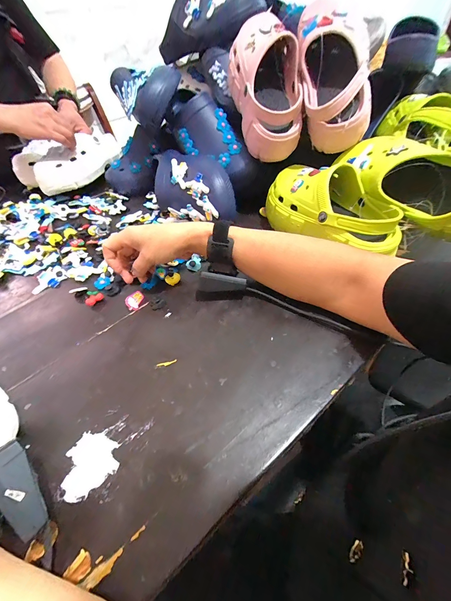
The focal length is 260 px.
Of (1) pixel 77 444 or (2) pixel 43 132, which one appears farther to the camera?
(2) pixel 43 132

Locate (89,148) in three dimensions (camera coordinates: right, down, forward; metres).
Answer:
(-0.341, -0.384, 0.658)

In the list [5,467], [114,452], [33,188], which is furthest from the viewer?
[33,188]

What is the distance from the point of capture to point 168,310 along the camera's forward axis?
39.2cm

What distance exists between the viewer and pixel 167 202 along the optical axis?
0.52 m

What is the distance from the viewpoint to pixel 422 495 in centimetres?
23.9

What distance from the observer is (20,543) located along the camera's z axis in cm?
19.7

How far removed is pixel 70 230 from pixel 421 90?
815mm

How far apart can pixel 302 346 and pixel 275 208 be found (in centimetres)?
25.6

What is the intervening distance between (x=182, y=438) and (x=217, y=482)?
0.05 meters

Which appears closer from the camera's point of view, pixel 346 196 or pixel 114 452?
pixel 114 452

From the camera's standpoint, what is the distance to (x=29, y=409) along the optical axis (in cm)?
31.3

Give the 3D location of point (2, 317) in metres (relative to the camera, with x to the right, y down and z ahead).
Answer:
(-0.350, 0.027, 0.418)

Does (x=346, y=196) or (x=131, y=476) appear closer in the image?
(x=131, y=476)

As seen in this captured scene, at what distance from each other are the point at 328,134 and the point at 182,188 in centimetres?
26.3

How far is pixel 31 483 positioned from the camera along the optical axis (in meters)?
0.21

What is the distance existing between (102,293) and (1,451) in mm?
253

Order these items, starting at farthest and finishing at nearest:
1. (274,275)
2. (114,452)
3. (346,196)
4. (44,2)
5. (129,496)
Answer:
(44,2) → (346,196) → (274,275) → (114,452) → (129,496)

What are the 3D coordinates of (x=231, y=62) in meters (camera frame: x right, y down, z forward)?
(0.012, -0.431, 0.464)

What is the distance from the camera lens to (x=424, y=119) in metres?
0.43

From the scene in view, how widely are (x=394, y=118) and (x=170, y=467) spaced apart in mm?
702

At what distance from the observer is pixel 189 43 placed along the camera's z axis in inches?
22.17

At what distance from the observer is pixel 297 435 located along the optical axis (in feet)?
0.89
